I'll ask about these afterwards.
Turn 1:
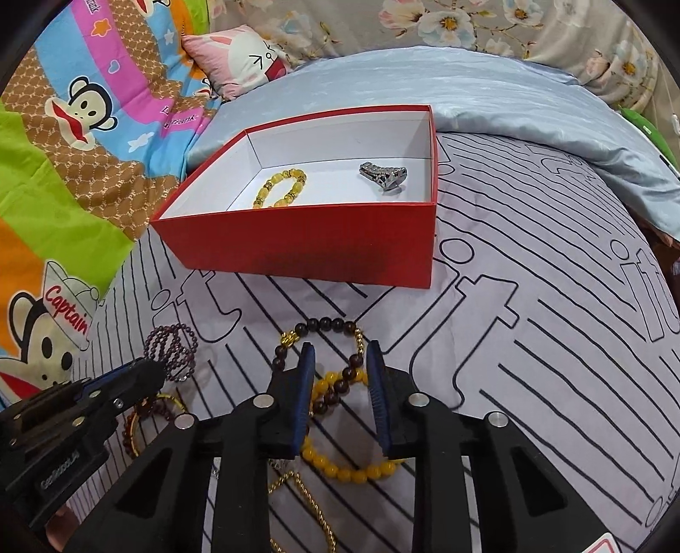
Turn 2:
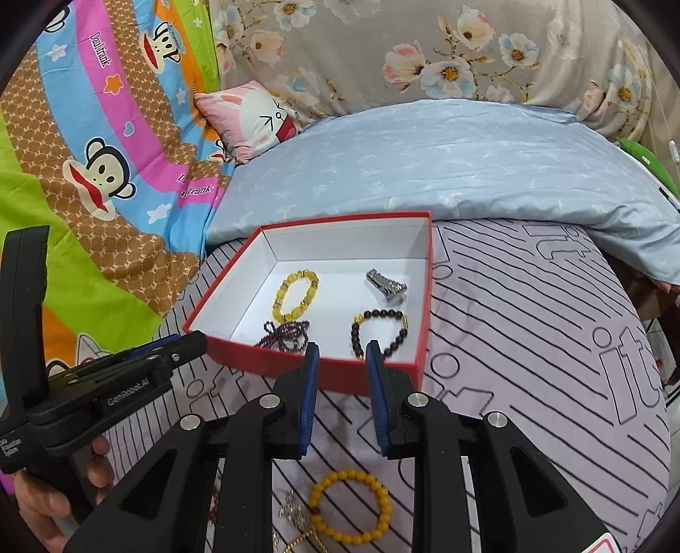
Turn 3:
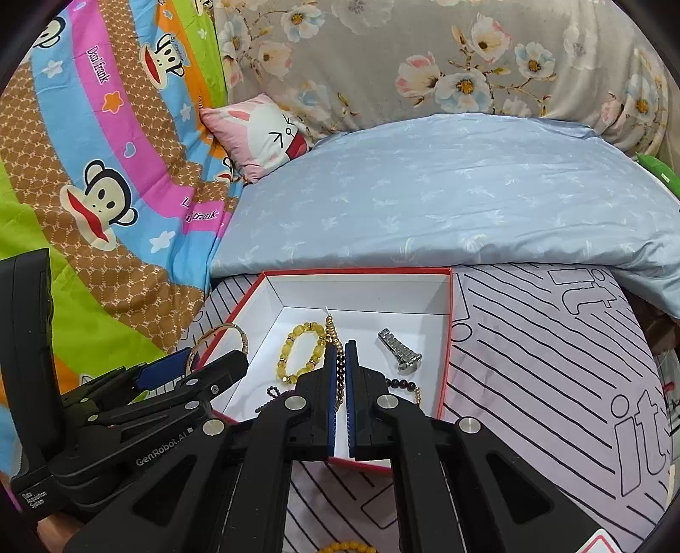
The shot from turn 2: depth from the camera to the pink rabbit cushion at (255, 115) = 30.7 inches
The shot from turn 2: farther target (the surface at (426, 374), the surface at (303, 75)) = the surface at (303, 75)
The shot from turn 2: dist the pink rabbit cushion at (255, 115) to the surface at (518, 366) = 40.4 inches
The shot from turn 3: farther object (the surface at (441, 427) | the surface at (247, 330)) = the surface at (247, 330)
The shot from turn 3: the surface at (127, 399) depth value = 4.8 inches
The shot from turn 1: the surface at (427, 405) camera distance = 2.9 inches
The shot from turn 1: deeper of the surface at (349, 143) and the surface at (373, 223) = the surface at (349, 143)
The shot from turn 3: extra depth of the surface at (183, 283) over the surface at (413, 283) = 7.4 inches
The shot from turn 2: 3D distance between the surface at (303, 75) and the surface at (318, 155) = 22.2 inches
